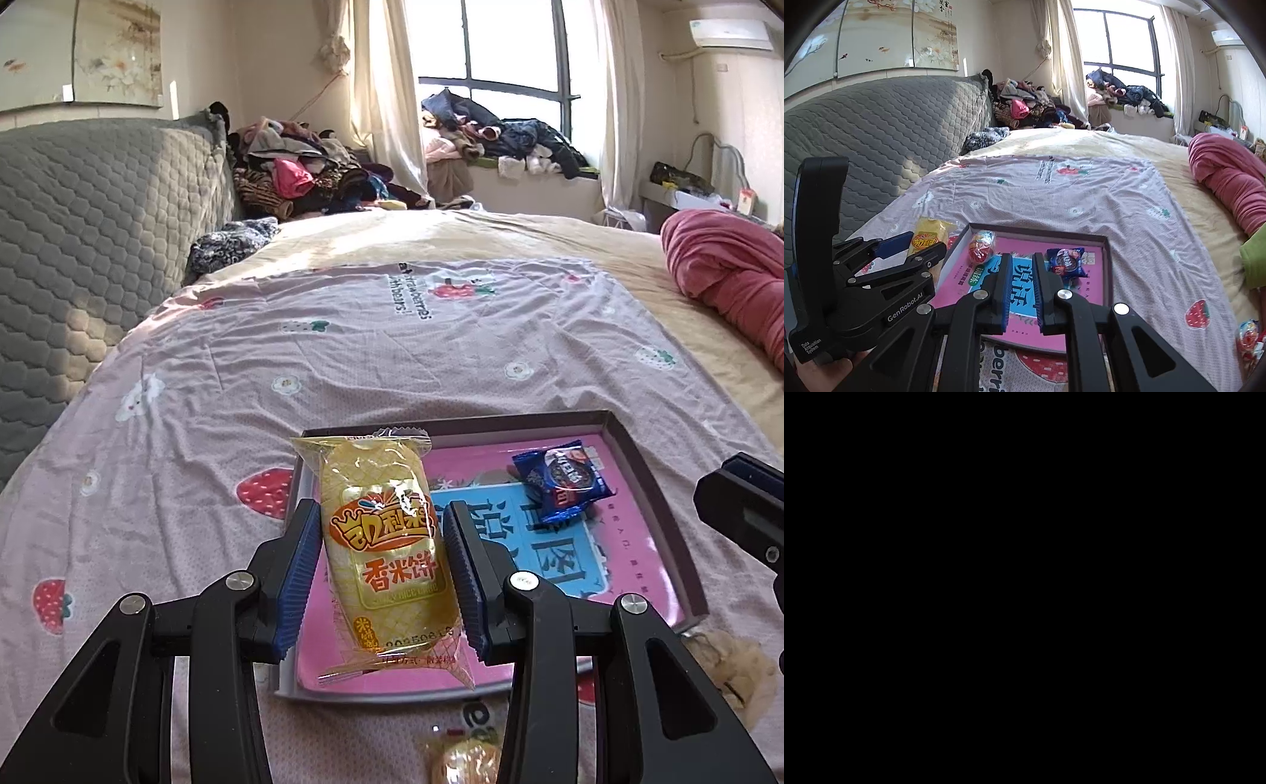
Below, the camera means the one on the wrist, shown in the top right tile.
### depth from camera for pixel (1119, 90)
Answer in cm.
~196.2 cm

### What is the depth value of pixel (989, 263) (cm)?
~34.8 cm

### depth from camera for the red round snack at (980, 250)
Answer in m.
~0.322 m

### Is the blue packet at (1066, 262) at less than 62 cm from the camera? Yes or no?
yes

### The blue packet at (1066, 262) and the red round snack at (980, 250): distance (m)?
~0.152 m

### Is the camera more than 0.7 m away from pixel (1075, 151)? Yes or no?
yes

